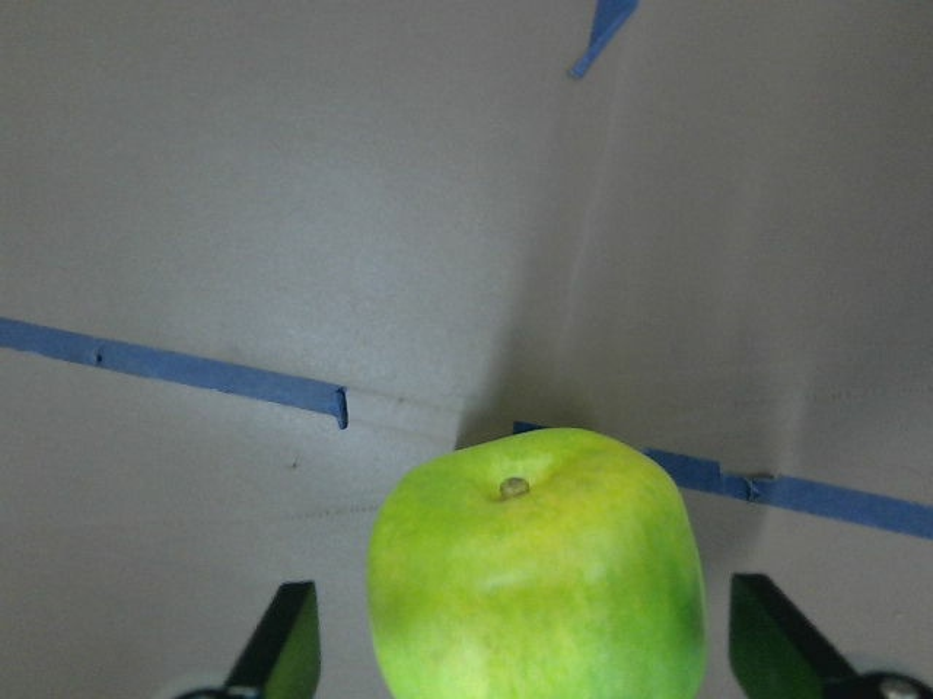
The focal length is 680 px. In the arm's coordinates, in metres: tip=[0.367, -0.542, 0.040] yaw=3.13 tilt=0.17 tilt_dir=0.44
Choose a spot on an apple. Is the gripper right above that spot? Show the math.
Apple: at (537, 567)
Going straight down, the gripper lands at: (519, 593)
Error right in the picture ~ 0.006 m
Error up in the picture ~ 0.020 m
Picture right, in the arm's axes = (cos(yaw), sin(yaw)) = (cos(3.13), sin(3.13)) = (-1.000, 0.012)
Picture up, in the arm's axes = (-sin(yaw), cos(yaw)) = (-0.012, -1.000)
Move = error right * picture right + error up * picture up = 0.006 * (-1.000, 0.012) + 0.020 * (-0.012, -1.000) = (-0.006, -0.020) m
Goal = tip + move = (0.367, -0.542) + (-0.006, -0.020) = (0.361, -0.562) m
Distance to move = sqrt((-0.006)**2 + (-0.020)**2) = 0.021 m
Lined up (within 0.02 m)? 0.021 >= 0.02, so no
